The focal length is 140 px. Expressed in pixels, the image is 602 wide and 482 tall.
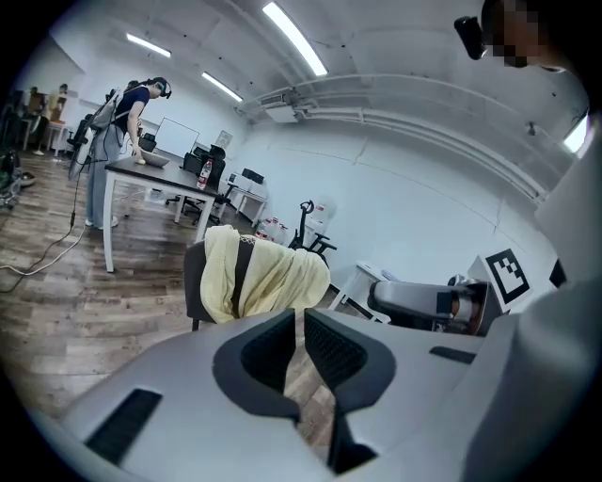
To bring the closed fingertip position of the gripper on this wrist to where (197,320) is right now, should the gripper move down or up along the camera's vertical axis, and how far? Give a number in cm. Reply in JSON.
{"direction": "down", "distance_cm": 27.7}

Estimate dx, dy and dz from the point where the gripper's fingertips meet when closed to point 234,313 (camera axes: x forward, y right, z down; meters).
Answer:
(0.226, -0.185, 0.144)

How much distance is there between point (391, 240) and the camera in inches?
70.78

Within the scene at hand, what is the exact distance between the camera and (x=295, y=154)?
2909mm

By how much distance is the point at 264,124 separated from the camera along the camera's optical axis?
3.77 metres

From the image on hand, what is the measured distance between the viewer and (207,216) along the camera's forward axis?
99.1cm

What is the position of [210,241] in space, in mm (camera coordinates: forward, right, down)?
(259, -184, 3)

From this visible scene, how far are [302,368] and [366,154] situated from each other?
2891 mm

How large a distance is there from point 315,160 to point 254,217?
1914 millimetres

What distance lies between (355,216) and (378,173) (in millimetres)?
802

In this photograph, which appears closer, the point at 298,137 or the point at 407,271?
the point at 407,271

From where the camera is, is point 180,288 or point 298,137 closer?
point 180,288

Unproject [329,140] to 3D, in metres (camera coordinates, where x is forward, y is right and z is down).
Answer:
(2.488, 0.575, -1.999)

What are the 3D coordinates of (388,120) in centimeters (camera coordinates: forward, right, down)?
(148.8, 126.8, -173.7)

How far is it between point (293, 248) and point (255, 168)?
10.072ft

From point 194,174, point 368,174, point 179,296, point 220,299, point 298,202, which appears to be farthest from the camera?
point 298,202

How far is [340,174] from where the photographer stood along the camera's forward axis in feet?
7.56

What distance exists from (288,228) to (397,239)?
1.91 meters

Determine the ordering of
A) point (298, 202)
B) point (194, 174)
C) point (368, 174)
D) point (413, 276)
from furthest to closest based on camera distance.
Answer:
point (298, 202) → point (368, 174) → point (413, 276) → point (194, 174)

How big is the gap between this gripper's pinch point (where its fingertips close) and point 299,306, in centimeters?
24.3

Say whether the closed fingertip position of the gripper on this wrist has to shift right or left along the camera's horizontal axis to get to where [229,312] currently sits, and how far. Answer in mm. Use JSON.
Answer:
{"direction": "left", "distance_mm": 188}

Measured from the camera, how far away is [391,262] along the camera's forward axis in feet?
5.82

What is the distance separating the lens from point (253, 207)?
3.40 metres

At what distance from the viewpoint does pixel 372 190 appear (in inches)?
78.76

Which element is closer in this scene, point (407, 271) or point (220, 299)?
point (220, 299)

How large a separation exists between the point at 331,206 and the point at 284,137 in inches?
97.76

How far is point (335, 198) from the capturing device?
2317 mm
